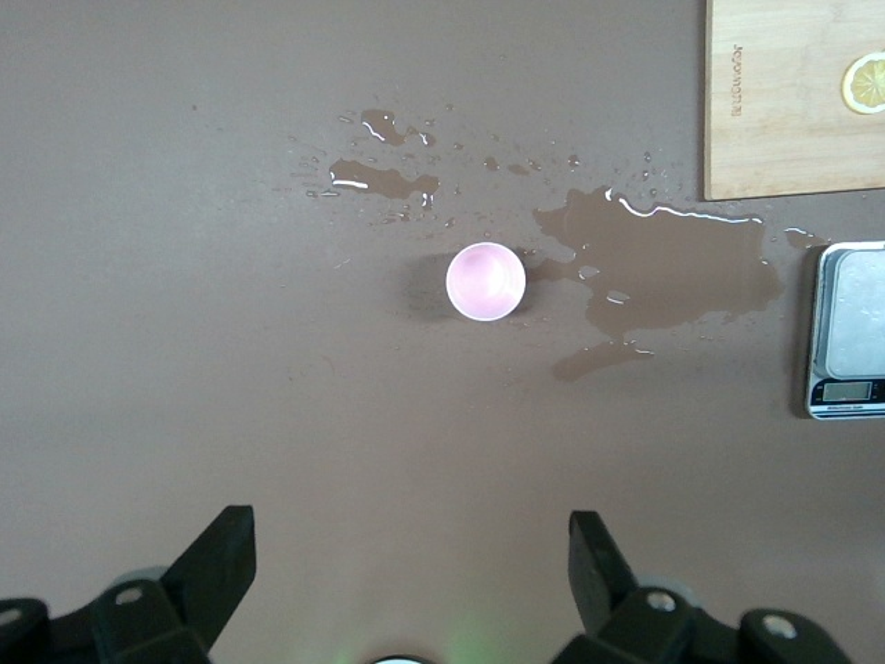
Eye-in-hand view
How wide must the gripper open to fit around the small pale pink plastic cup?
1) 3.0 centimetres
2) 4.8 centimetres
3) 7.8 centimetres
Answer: 3
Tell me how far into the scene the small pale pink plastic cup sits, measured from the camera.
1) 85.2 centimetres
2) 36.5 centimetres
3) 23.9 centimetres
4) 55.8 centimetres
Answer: 4
